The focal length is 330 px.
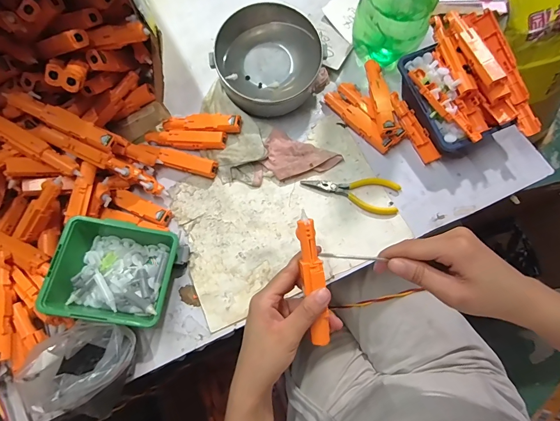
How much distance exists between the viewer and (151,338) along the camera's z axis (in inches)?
15.45

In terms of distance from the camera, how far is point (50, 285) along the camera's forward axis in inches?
14.00

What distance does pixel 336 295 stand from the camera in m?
0.51

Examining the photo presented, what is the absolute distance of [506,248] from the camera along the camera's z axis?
104.6cm

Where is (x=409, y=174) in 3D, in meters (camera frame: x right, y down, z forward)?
(0.176, -0.049, 0.446)

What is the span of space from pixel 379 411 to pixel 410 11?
0.55 metres

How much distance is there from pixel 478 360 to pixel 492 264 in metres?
0.26

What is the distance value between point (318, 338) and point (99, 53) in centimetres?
40.7

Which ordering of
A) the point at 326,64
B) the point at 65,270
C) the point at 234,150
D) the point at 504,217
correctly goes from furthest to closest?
the point at 504,217 > the point at 326,64 > the point at 234,150 > the point at 65,270

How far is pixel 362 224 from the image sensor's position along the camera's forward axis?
42.8cm

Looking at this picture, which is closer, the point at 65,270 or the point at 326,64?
the point at 65,270

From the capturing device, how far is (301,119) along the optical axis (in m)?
0.48

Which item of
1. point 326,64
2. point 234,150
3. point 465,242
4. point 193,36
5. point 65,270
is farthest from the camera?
point 193,36

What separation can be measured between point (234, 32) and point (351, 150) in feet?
0.74

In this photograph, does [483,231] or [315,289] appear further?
[483,231]

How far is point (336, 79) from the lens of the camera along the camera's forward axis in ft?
1.66

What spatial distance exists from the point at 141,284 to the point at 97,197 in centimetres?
12.6

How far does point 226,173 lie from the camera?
1.491 ft

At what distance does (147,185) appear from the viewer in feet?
1.39

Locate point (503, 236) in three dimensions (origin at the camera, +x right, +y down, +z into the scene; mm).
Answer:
(717, 83, 1049)

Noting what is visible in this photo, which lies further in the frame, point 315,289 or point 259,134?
point 259,134

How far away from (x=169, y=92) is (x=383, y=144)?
33.4 centimetres

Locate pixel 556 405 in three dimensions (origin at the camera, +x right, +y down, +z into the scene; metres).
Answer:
(0.715, 0.503, 0.847)
